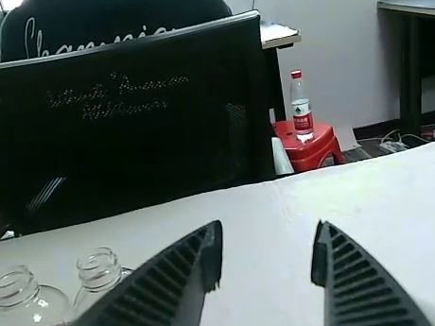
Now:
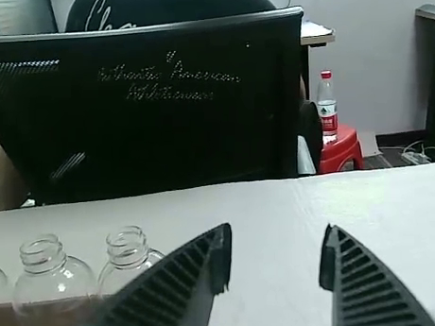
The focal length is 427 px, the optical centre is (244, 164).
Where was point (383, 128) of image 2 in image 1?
[359, 121]
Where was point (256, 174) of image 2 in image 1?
[235, 180]
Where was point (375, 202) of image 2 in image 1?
[351, 195]
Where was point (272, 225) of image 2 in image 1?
[252, 229]
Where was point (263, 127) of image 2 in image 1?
[236, 133]
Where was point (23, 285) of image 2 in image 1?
out of view
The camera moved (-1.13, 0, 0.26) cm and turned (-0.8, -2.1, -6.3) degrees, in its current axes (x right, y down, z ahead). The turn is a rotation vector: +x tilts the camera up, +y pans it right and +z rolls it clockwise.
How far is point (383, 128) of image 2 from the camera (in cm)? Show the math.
Same point in image 1: (359, 121)
Lens distortion: small
Corrected for the turn = (359, 121) rotated by (0.8, 2.1, 6.3) degrees = (381, 128)
Shift in x = 381 − 383 = -2 px, too small to triangulate
Depth by eye ≈ 206.7 cm
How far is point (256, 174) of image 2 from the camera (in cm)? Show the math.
Same point in image 1: (235, 180)
Lens distortion: small
Corrected for the turn = (235, 180) rotated by (0.8, 2.1, 6.3) degrees = (249, 174)
Shift in x = 249 − 256 = -7 px, too small to triangulate
Depth by eye ≈ 65.1 cm
